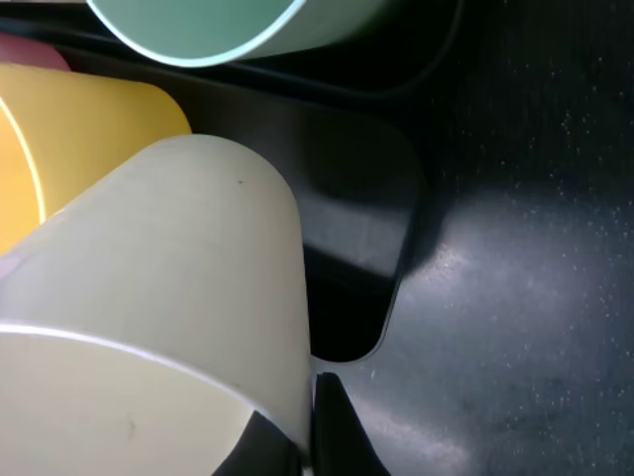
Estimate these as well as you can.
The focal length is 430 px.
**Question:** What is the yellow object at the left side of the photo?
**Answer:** It is a plain yellow cup lying on its side.

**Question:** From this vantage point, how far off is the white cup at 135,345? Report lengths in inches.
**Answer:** The white cup at 135,345 sits about 2.4 inches away.

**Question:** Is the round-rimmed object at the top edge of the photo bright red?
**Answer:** No, it's pale green.

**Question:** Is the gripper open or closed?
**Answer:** The gripper looks closed, with its black fingertips together at the rim of the white object.

